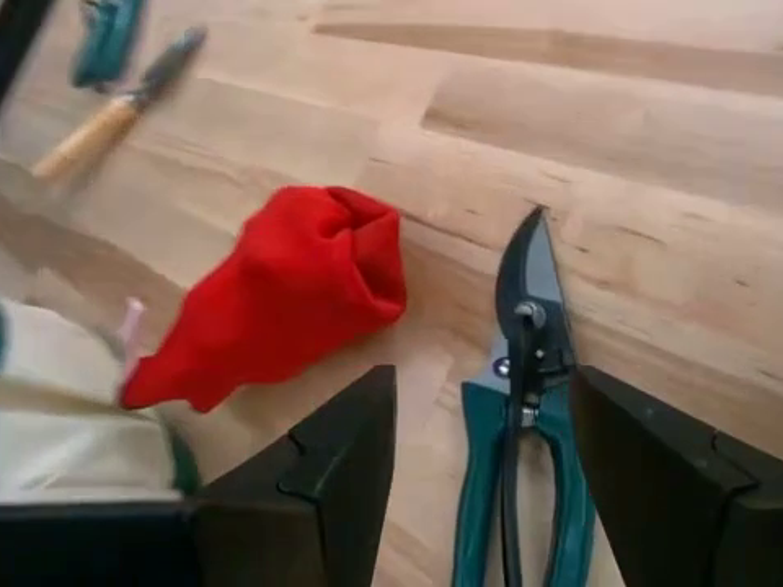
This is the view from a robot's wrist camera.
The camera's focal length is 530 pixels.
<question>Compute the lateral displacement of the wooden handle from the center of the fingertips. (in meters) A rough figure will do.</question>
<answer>Left by 0.27 m</answer>
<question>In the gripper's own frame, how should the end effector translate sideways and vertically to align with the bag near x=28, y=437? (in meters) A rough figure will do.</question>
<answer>Left by 0.20 m / down by 0.09 m</answer>
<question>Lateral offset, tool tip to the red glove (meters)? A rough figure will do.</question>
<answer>Left by 0.06 m</answer>
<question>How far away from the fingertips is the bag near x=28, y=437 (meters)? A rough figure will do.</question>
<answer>Around 0.24 m</answer>
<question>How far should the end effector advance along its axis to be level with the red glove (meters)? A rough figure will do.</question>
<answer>Around 0.10 m</answer>
